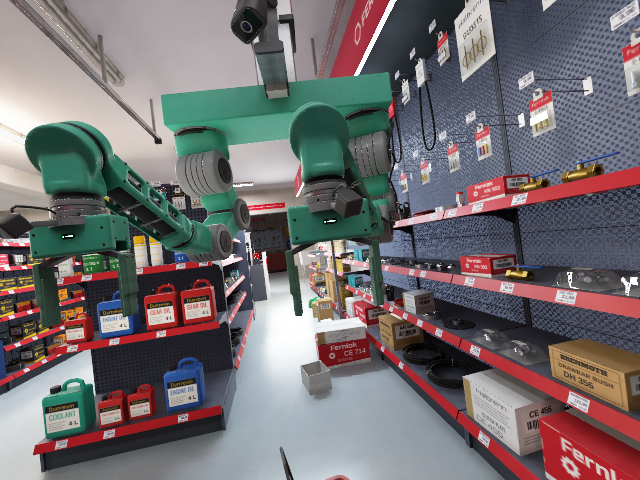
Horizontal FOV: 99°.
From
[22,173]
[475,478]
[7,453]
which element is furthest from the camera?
[22,173]

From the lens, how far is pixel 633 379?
696 mm

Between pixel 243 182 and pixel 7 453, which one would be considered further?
pixel 243 182

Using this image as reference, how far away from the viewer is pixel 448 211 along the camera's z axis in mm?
1250

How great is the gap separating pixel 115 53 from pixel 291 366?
3.084 m

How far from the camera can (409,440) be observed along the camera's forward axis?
135.4cm

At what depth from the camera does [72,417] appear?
144.9 centimetres

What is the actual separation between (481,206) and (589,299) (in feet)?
1.450

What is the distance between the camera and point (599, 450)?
29.26 inches

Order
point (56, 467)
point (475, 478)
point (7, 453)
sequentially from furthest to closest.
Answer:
point (7, 453), point (56, 467), point (475, 478)

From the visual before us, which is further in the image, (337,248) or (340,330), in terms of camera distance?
(337,248)

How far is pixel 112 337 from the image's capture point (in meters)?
1.678

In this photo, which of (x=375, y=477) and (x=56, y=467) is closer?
(x=375, y=477)

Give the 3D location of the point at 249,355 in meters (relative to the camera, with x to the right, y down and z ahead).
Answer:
(-0.699, 1.145, 2.722)

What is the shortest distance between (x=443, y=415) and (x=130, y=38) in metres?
3.458

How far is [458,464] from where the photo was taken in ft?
3.883

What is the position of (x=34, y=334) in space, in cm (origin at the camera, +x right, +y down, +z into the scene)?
(-303.9, 100.6, 292.3)

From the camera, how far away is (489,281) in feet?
3.480

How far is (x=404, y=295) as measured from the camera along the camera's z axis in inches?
72.38

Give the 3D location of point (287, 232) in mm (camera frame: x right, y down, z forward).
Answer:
(-1429, -330, 12072)

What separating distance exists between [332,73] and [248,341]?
287.5 centimetres

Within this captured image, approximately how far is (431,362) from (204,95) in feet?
5.703

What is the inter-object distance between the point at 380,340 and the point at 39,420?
8.396 ft
